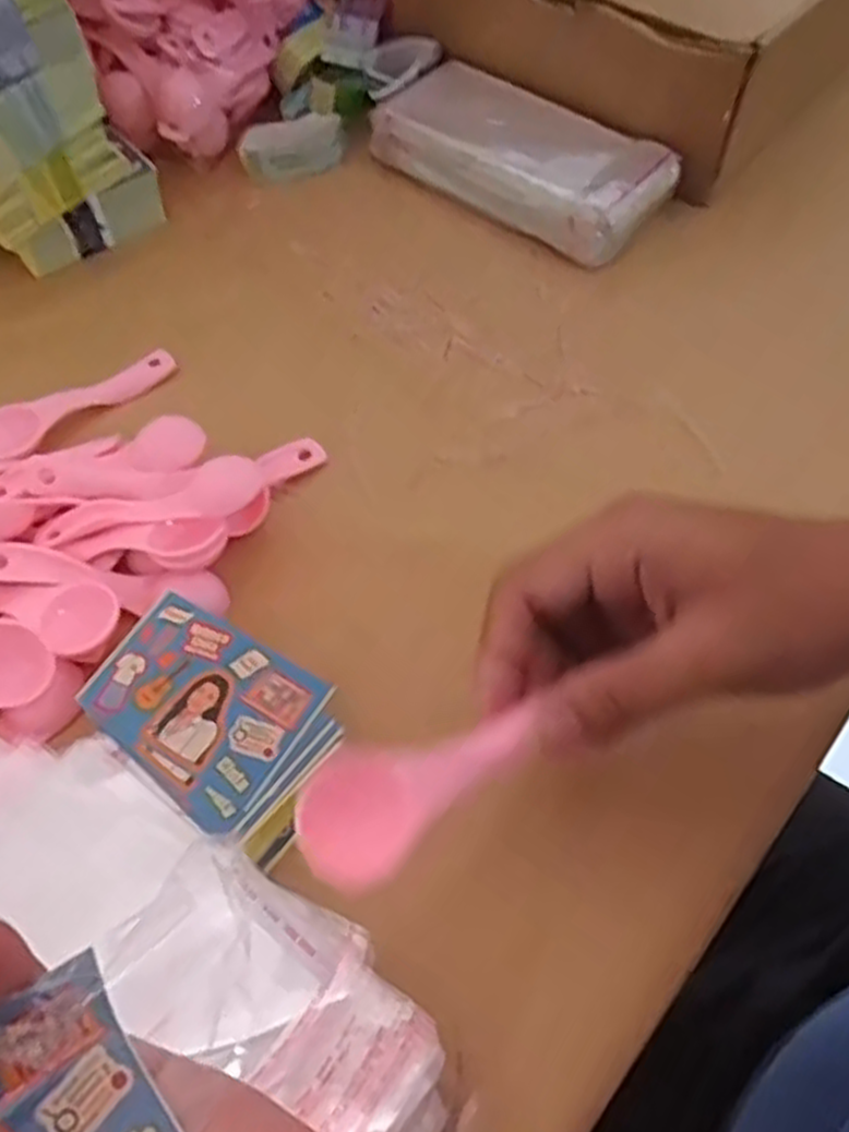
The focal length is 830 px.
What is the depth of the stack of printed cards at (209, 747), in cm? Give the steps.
Endpoints: (78, 696), (293, 827)
Real size ≈ 10.3 cm
Size in the image = √((293 - 78)² + (827 - 696)²) = 252 px
Depth = focal length · real size / size in the image = 830 · 10.3 / 252 = 33.9 cm
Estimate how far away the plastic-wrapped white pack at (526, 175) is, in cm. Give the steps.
Endpoints: (402, 89), (650, 215)
Real size ≈ 17.9 cm
Size in the image = √((650 - 402)² + (215 - 89)²) = 278 px
Depth = focal length · real size / size in the image = 830 · 17.9 / 278 = 53.4 cm
